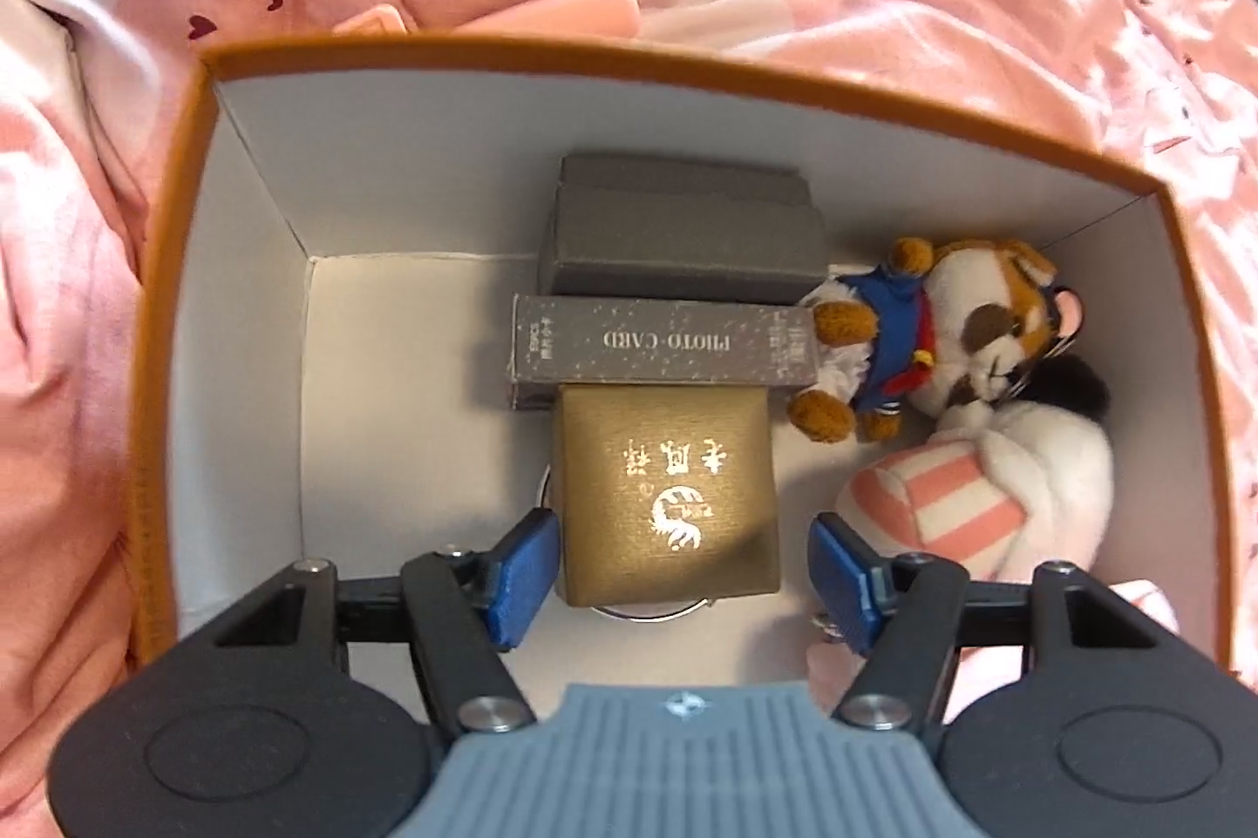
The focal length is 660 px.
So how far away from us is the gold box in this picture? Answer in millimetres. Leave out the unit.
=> 169
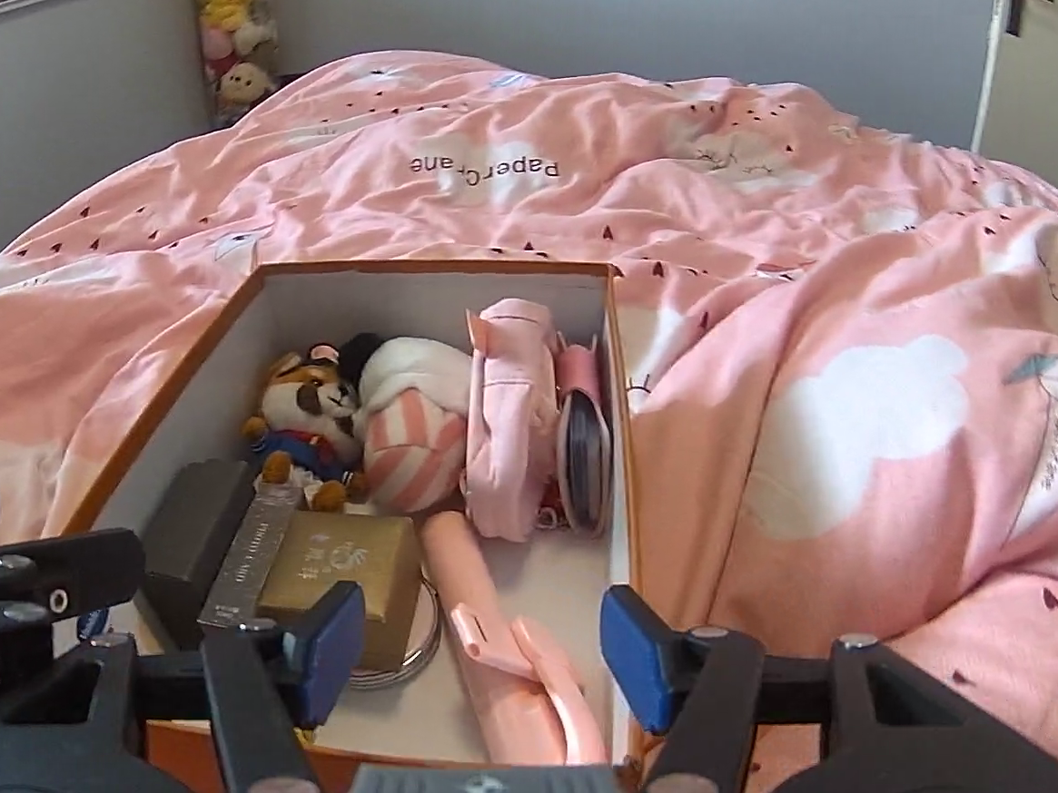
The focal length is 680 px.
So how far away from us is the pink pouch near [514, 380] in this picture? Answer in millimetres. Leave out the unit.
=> 337
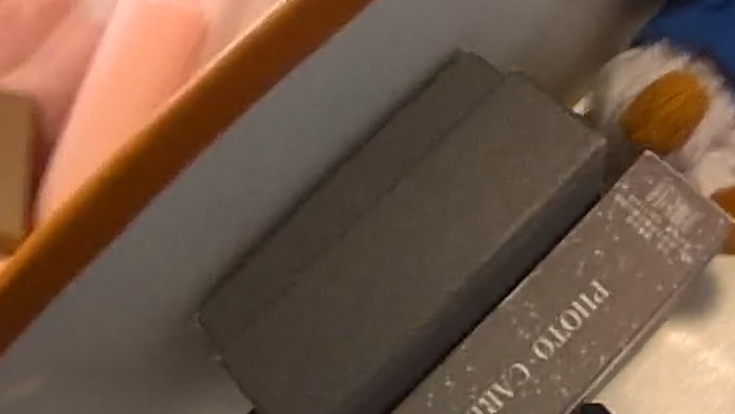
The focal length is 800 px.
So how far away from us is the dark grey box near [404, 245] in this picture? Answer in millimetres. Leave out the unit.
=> 131
